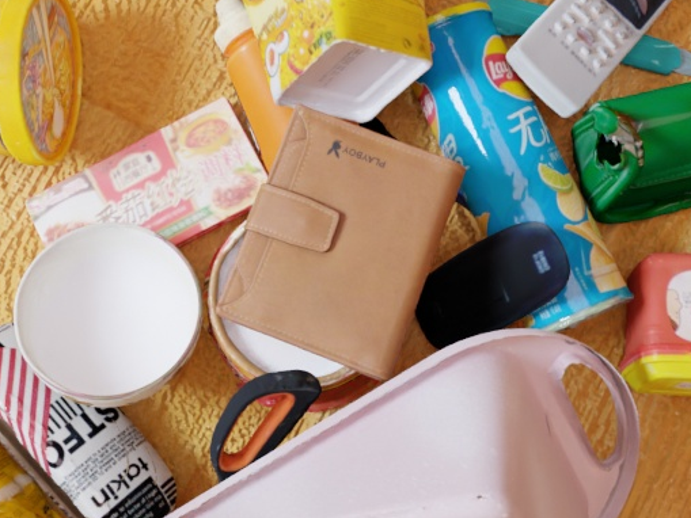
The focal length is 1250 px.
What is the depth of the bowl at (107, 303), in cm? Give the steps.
Edges: (12, 312), (203, 312)
Real size across the line of sight: about 11.8 cm
Size in the image = 203 - 12 = 191 px
Distance from the camera = focal length * real size / size in the image = 1250 * 11.8 / 191 = 77.2 cm
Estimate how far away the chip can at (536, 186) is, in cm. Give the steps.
Edges: (430, 17), (582, 321)
Real size across the line of sight: about 21.7 cm
Size in the image = sqrt((582 - 430)^2 + (321 - 17)^2) = 340 px
Distance from the camera = focal length * real size / size in the image = 1250 * 21.7 / 340 = 79.8 cm
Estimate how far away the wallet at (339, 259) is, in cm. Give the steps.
Edges: (380, 133), (297, 347)
Real size across the line of sight: about 13.1 cm
Size in the image = sqrt((380 - 297)^2 + (347 - 133)^2) = 230 px
Distance from the camera = focal length * real size / size in the image = 1250 * 13.1 / 230 = 71.2 cm
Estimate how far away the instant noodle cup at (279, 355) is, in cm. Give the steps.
Edges: (216, 253), (347, 404)
Real size across the line of sight: about 12.4 cm
Size in the image = sqrt((347 - 216)^2 + (404 - 253)^2) = 200 px
Distance from the camera = focal length * real size / size in the image = 1250 * 12.4 / 200 = 77.5 cm
